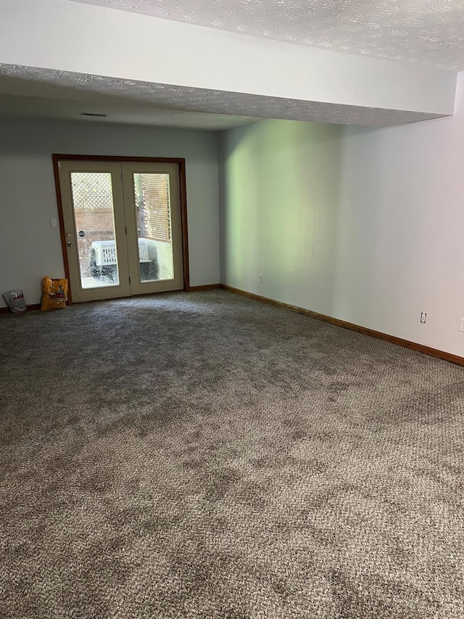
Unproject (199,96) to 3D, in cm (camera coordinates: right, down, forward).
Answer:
(-21, -141, 285)

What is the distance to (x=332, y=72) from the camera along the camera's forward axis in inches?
117

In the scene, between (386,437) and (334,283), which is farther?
(334,283)

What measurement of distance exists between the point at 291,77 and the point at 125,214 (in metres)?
4.14

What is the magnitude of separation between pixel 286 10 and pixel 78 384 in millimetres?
2943

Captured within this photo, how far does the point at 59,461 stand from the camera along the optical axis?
8.05 feet

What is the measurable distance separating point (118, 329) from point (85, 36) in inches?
128

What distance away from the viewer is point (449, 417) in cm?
289

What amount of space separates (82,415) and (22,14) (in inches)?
93.2

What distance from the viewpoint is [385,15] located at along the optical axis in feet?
7.64

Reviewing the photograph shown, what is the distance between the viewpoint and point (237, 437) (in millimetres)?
2680

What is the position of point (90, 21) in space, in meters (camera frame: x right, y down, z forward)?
(-0.75, -1.53, 2.28)

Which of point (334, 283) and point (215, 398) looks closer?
point (215, 398)

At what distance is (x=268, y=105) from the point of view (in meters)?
3.12

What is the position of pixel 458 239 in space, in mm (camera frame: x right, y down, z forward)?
(1934, -600, 3660)

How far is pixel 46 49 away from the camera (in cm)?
221

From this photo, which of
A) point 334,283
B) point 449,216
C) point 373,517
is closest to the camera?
point 373,517

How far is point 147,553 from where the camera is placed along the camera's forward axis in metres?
1.80

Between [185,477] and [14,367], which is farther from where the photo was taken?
[14,367]

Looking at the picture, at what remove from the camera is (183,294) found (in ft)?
22.6

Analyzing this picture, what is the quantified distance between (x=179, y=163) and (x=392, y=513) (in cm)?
592

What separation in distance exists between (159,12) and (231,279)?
16.2 feet

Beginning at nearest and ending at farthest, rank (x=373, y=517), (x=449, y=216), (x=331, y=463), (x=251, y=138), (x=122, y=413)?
(x=373, y=517), (x=331, y=463), (x=122, y=413), (x=449, y=216), (x=251, y=138)
